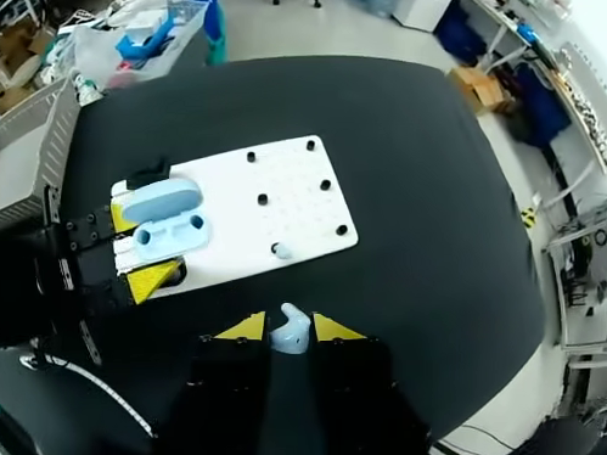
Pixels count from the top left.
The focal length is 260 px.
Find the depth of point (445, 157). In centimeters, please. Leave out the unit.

38.5

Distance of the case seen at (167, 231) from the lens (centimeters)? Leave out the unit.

13.1

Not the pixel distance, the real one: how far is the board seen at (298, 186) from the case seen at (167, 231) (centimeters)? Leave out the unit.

20.5

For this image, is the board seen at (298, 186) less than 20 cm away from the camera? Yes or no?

no

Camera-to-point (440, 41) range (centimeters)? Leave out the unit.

189.4

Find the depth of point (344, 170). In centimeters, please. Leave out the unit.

34.2

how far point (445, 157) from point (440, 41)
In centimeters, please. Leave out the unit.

266.6

